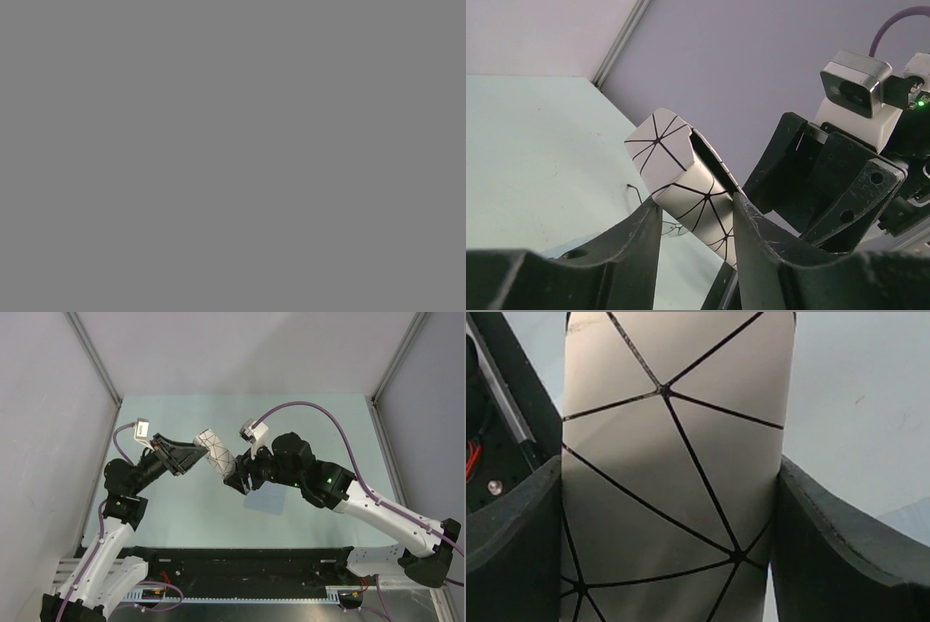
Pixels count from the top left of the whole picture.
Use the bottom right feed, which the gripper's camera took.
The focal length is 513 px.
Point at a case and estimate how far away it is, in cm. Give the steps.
Pixel: (680, 375)
Endpoints: (565, 347), (789, 372)
Apparent size = sqrt((789 - 565)**2 + (372 - 347)**2) = 225 px
Physical size ~ 5.3 cm
Depth = focal length * physical size / apparent size = 513 * 5.3 / 225 = 12.1 cm
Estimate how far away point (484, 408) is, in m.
0.509
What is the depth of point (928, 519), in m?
0.400
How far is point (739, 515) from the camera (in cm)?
12.3
